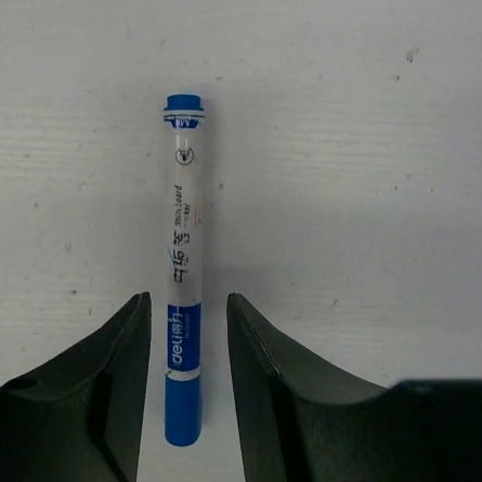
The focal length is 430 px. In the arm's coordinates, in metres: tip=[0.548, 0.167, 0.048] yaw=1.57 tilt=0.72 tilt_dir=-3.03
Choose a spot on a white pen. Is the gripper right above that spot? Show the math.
White pen: pixel (185, 233)
Spot straight below the gripper: (191, 269)
Error right in the image ~ -0.002 m
Error up in the image ~ 0.014 m
Image right, in the arm's axes = (cos(yaw), sin(yaw)) = (cos(1.57), sin(1.57)) = (0.001, 1.000)
Image up, in the arm's axes = (-sin(yaw), cos(yaw)) = (-1.000, 0.001)
Move = error right * image right + error up * image up = -0.002 * (0.001, 1.000) + 0.014 * (-1.000, 0.001) = (-0.014, -0.002) m
Goal = tip + move = (0.548, 0.167) + (-0.014, -0.002) = (0.534, 0.165) m
Distance to move = sqrt((-0.014)**2 + (-0.002)**2) = 0.014 m
Lined up (within 0.02 m)? 0.014 < 0.02, so yes
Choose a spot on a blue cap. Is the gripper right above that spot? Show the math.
Blue cap: pixel (183, 406)
Spot straight below the gripper: (191, 269)
Error right in the image ~ -0.003 m
Error up in the image ~ -0.059 m
Image right, in the arm's axes = (cos(yaw), sin(yaw)) = (cos(1.57), sin(1.57)) = (0.001, 1.000)
Image up, in the arm's axes = (-sin(yaw), cos(yaw)) = (-1.000, 0.001)
Move = error right * image right + error up * image up = -0.003 * (0.001, 1.000) + (-0.059) * (-1.000, 0.001) = (0.059, -0.003) m
Goal = tip + move = (0.548, 0.167) + (0.059, -0.003) = (0.607, 0.164) m
Distance to move = sqrt(0.059**2 + (-0.003)**2) = 0.059 m
Lined up (within 0.02 m)? 0.059 >= 0.02, so no
